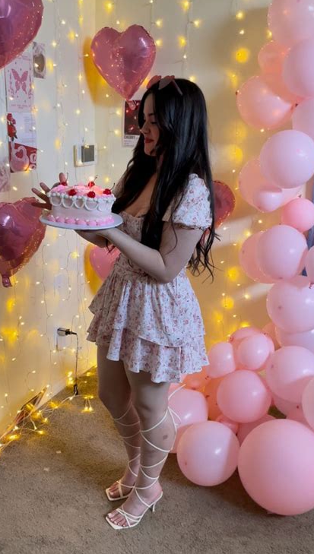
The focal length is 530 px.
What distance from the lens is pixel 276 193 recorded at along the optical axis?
2022 mm

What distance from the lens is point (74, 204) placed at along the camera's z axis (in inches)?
55.5

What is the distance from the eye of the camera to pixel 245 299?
2.54 meters

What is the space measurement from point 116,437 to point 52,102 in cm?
144

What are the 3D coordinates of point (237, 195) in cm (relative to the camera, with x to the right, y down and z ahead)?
(37, -37, 242)

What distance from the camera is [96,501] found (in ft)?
6.22

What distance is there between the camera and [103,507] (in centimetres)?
187

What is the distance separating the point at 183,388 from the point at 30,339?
0.70 metres

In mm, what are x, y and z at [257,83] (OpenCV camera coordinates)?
(380, -731, 2007)

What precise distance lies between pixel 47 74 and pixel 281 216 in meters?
1.12

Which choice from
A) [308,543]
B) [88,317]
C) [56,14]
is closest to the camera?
[308,543]

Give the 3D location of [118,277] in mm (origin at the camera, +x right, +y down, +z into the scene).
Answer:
(-115, 2, 1615)

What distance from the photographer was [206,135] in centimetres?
149

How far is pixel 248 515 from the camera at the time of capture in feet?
6.09

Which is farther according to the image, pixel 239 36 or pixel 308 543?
pixel 239 36

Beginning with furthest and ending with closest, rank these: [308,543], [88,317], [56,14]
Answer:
[88,317] → [56,14] → [308,543]

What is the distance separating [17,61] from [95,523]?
1.66 m

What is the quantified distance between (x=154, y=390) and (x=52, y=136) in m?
1.22

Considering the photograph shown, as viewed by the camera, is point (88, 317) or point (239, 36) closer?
point (239, 36)

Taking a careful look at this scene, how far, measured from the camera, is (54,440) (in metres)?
2.23

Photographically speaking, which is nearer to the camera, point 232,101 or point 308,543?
point 308,543

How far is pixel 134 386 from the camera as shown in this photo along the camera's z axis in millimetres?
1627

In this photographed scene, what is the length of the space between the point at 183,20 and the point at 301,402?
1674 mm
